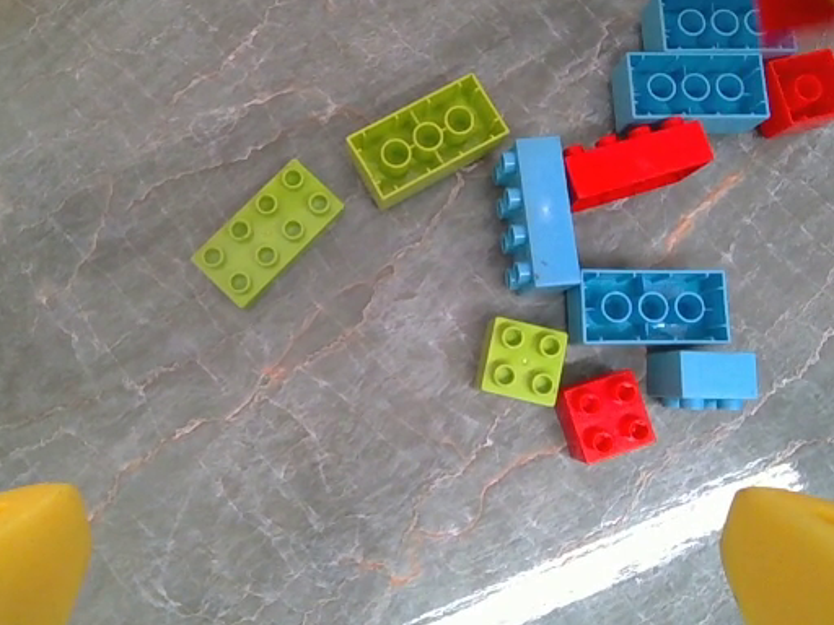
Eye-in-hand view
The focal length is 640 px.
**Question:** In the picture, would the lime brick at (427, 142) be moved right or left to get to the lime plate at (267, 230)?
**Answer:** left

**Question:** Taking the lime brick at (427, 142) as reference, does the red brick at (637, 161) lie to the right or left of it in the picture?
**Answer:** right

